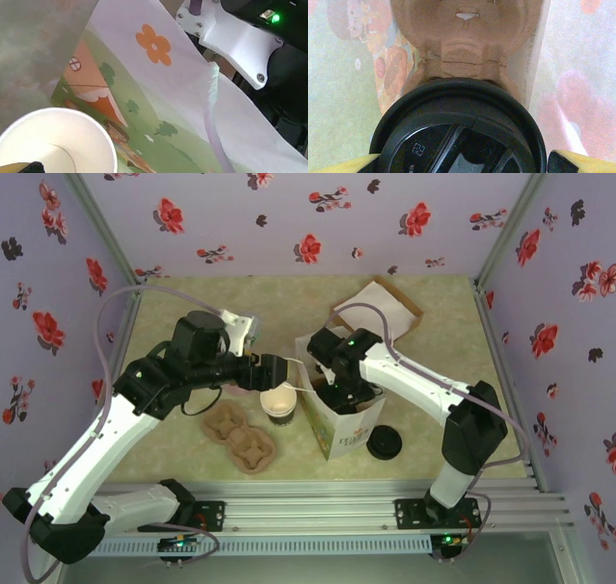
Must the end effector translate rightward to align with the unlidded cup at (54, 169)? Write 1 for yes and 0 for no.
0
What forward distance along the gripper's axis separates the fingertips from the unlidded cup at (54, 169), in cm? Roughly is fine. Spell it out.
seventeen centimetres
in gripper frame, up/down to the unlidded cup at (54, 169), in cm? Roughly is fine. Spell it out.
twenty centimetres down
